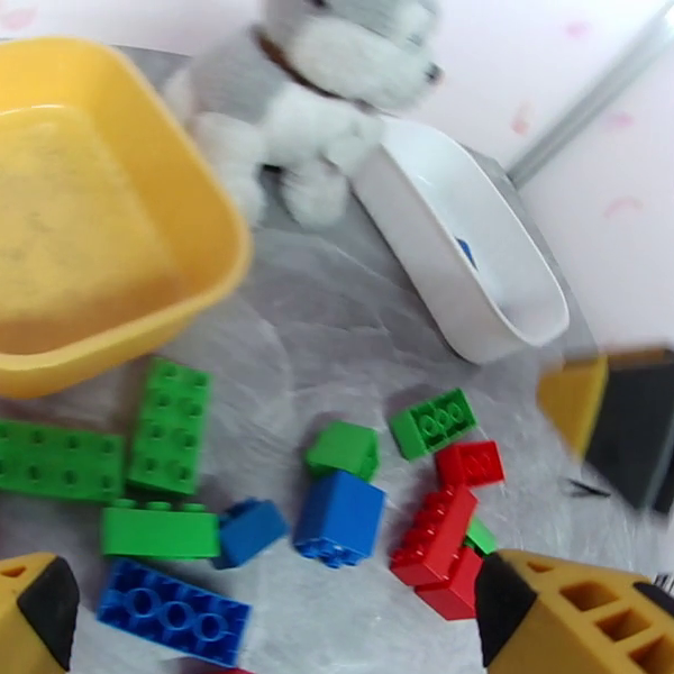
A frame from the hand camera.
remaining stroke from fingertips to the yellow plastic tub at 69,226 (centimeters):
20.5
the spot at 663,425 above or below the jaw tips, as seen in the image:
above
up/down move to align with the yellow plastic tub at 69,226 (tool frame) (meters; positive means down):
-0.034
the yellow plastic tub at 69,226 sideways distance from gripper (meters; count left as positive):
0.128
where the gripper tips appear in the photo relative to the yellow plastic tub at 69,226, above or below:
below
